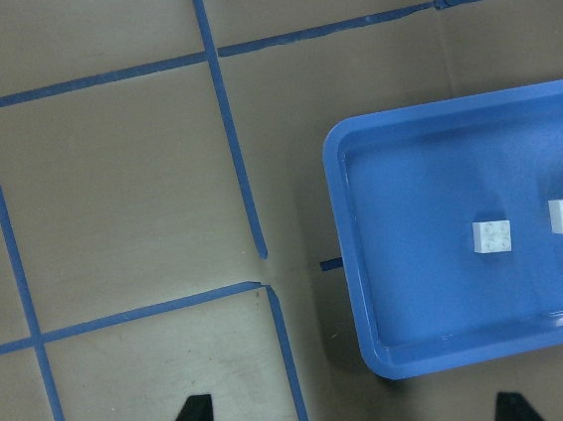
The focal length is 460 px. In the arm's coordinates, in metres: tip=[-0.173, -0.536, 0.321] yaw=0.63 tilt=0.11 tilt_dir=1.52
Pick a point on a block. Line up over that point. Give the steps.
Block: at (491, 235)
Going straight down, the gripper lands at: (312, 280)
Gap right in the picture ≈ 0.185 m
Gap up in the picture ≈ 0.045 m
Picture right, in the arm's axes = (cos(yaw), sin(yaw)) = (cos(0.63), sin(0.63)) = (0.808, 0.589)
Picture up, in the arm's axes = (-sin(yaw), cos(yaw)) = (-0.589, 0.808)
Move = gap right × picture right + gap up × picture up = 0.185 × (0.808, 0.589) + 0.045 × (-0.589, 0.808) = (0.123, 0.145) m
Target = tip + move = (-0.173, -0.536) + (0.123, 0.145) = (-0.050, -0.391) m
Length of the move = √(0.123² + 0.145²) = 0.190 m
Lined up to begin with (within 0.02 m)? 0.190 ≥ 0.02, so no
